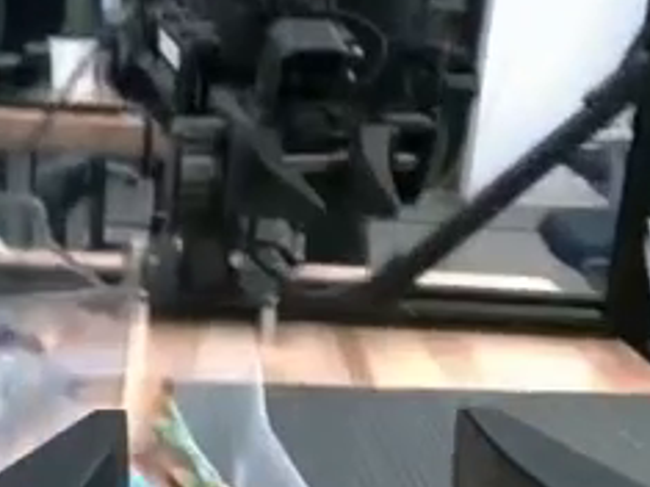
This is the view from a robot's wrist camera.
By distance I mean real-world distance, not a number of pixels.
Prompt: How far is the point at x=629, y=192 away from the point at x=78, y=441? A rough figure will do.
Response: Roughly 30 in.

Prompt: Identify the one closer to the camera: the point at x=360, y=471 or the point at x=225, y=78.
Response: The point at x=360, y=471.

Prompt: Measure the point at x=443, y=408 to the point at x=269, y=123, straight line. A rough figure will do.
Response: Roughly 9 in.

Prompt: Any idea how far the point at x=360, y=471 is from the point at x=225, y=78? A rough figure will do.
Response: Roughly 12 in.

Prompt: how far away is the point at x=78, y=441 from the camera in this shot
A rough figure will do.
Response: Roughly 4 in.

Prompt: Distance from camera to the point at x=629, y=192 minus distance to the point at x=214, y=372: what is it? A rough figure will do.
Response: Roughly 5 in.

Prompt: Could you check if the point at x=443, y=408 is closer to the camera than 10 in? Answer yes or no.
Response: No.

